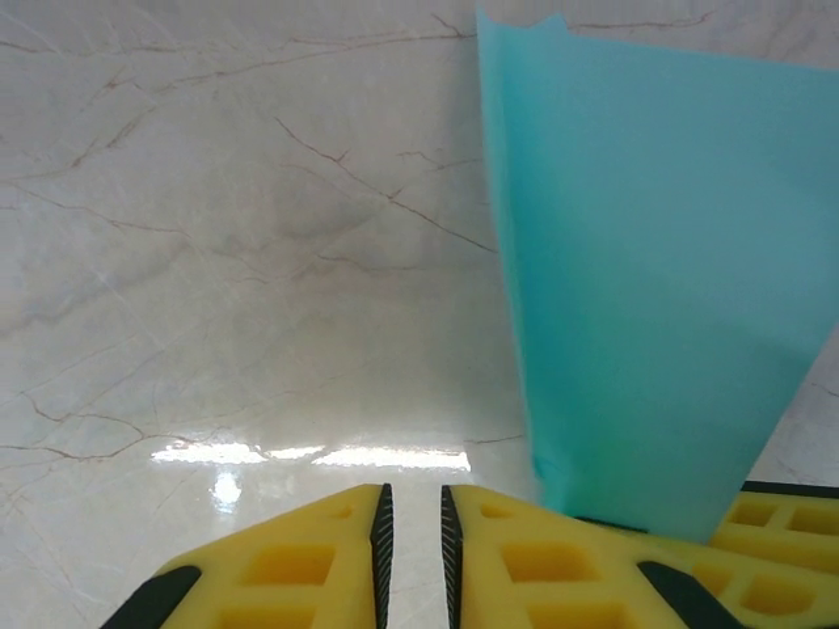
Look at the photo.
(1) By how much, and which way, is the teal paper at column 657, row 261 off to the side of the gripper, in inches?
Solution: right: 2.5 inches
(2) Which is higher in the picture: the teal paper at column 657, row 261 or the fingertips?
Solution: the teal paper at column 657, row 261
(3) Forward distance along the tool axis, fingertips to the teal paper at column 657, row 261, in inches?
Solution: approximately 2.2 inches
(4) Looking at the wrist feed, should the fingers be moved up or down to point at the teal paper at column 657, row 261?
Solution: up
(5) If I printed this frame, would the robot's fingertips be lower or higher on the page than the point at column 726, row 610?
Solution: higher
